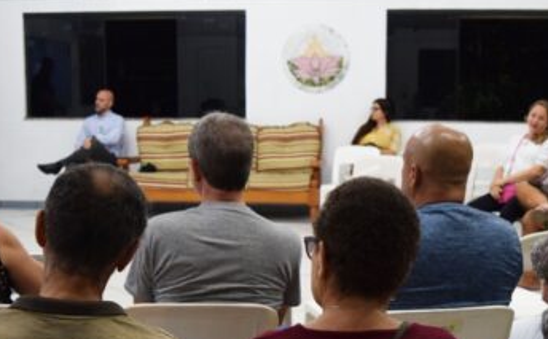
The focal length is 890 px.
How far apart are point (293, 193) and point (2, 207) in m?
3.58

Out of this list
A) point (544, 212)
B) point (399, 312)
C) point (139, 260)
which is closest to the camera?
point (399, 312)

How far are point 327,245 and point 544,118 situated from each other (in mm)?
4847

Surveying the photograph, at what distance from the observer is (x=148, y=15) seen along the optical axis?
9966mm

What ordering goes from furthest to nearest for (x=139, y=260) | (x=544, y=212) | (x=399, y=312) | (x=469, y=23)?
(x=469, y=23) > (x=544, y=212) > (x=139, y=260) > (x=399, y=312)

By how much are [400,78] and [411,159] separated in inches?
271

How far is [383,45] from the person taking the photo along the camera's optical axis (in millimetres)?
9390

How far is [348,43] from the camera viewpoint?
31.1ft

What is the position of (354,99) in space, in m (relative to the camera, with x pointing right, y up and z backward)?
(0.86, 0.74, -9.48)

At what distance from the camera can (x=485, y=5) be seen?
915 centimetres

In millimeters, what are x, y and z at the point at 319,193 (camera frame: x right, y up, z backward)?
(451, -238, -8772)

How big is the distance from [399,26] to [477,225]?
7.11 m

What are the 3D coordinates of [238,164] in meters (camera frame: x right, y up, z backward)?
(-0.11, 0.01, -2.68)

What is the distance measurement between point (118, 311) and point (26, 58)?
9.13m

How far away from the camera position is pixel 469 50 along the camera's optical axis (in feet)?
30.4

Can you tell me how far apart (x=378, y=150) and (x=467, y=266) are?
6.09m

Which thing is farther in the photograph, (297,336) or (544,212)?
(544,212)

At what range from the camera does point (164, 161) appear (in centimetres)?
947

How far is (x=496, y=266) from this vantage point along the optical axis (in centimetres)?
251

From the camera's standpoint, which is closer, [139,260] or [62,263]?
[62,263]

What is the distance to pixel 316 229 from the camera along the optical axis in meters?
1.71

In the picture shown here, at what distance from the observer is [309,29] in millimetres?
9555

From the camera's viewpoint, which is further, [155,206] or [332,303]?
[155,206]
